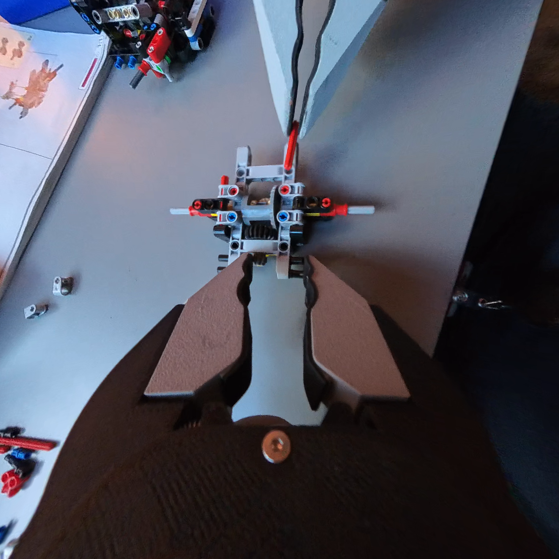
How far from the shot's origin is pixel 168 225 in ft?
0.614

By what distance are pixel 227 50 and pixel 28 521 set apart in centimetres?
39.4

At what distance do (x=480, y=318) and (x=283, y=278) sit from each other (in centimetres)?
15.5

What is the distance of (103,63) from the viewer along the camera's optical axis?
224 millimetres

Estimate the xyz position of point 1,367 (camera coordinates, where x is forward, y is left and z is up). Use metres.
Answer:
(0.199, 0.231, -0.074)

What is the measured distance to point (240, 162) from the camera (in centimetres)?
15.9

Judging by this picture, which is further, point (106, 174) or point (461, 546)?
point (106, 174)

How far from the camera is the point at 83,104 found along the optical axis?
22.1 cm

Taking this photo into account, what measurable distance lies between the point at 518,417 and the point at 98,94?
423 millimetres

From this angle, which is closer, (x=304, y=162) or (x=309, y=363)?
(x=309, y=363)

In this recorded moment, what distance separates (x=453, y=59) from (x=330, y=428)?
232 mm

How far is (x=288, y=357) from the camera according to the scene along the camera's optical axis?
0.496 ft

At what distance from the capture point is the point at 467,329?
18.9 cm

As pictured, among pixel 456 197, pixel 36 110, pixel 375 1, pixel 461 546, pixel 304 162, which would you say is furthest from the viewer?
pixel 36 110

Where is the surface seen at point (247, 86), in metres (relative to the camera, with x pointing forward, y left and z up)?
(0.192, 0.025, 0.154)

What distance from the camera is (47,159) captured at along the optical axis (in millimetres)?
221

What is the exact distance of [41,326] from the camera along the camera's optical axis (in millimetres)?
198

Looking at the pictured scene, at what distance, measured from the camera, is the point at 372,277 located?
0.486 ft

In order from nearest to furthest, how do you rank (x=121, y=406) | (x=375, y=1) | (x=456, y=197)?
(x=121, y=406), (x=375, y=1), (x=456, y=197)

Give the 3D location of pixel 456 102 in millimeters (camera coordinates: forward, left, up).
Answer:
(153, -114, 113)

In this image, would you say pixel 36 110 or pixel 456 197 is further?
pixel 36 110

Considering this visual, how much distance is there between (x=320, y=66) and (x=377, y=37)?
100 millimetres
